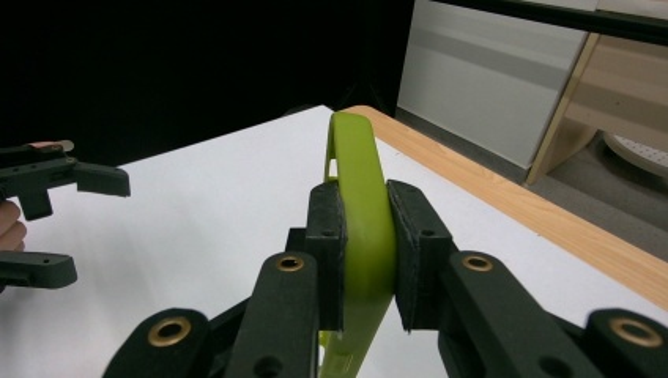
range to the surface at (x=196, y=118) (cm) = 118.4
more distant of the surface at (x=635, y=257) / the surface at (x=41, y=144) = surface at (x=635, y=257)
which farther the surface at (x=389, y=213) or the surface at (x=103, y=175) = surface at (x=103, y=175)
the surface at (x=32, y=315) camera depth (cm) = 28.8
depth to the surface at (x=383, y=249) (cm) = 8.7
